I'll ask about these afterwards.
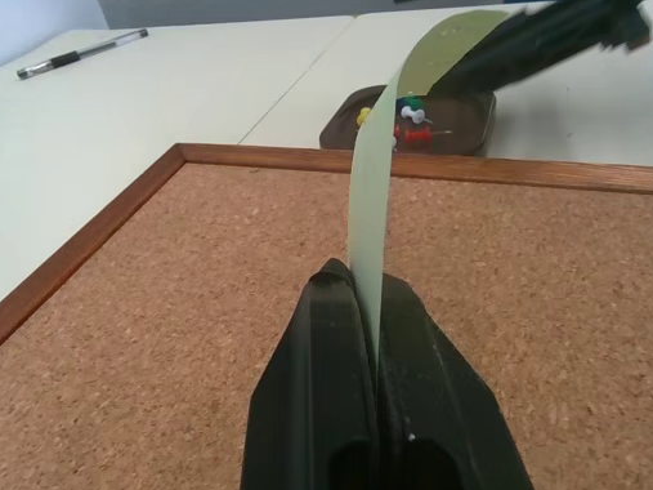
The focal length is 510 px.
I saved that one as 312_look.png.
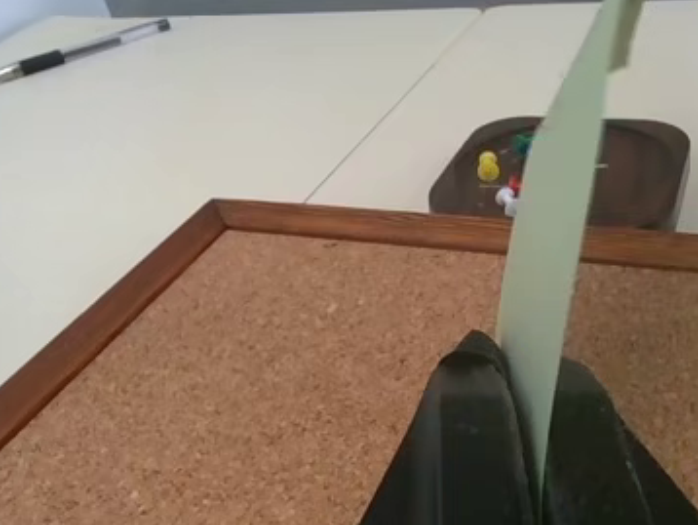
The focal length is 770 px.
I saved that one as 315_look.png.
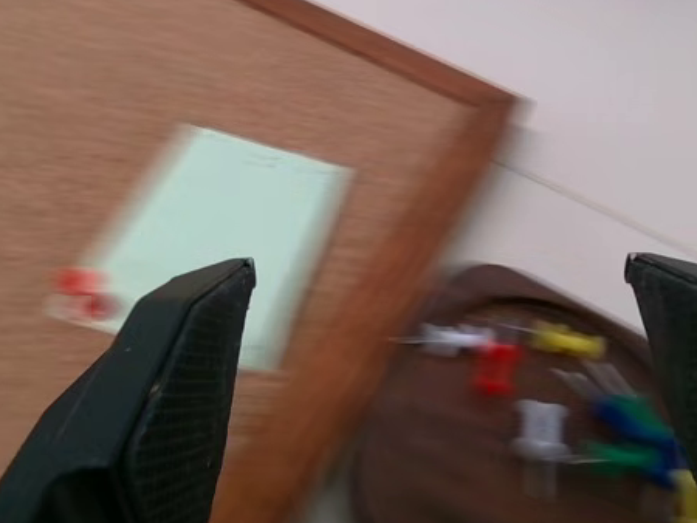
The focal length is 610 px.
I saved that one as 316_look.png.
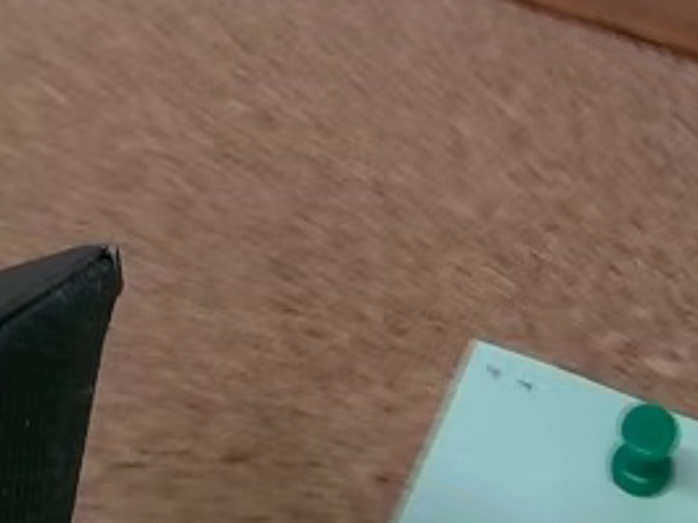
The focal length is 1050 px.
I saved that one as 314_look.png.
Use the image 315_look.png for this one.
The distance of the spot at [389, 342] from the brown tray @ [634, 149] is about 14 cm.
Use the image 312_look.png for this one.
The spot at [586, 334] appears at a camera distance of 15 cm.
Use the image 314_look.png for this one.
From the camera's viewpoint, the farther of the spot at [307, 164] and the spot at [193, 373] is the spot at [307, 164].
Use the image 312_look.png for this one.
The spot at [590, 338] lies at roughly 15 cm from the camera.
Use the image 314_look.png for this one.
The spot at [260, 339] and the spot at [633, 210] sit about 6 cm from each other.
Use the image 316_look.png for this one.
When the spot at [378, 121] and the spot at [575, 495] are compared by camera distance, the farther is the spot at [378, 121].
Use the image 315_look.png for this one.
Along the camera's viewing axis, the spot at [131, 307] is 25 cm out.
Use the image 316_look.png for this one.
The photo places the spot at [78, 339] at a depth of 14 cm.
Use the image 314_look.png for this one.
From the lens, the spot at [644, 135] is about 16 cm away.
